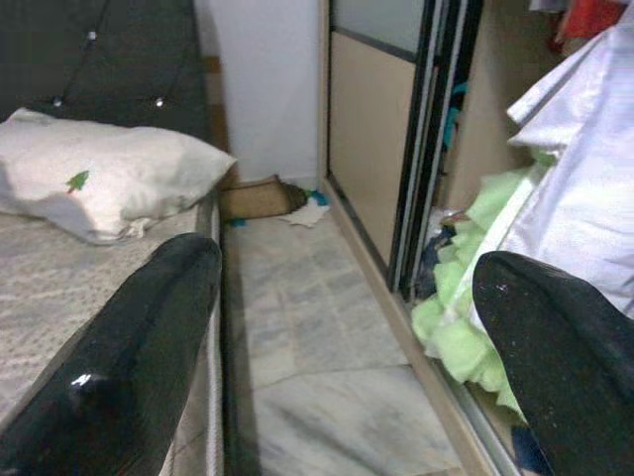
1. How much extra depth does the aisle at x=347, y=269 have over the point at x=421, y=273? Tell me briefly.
35.5 centimeters.
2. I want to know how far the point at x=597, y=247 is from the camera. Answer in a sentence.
Its depth is about 57.3 centimeters.
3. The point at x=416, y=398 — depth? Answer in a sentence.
I'd estimate 99.4 centimeters.
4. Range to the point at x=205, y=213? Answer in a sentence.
It's 98.3 centimeters away.
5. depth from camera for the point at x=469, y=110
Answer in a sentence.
The point at x=469, y=110 sits about 97.1 centimeters away.
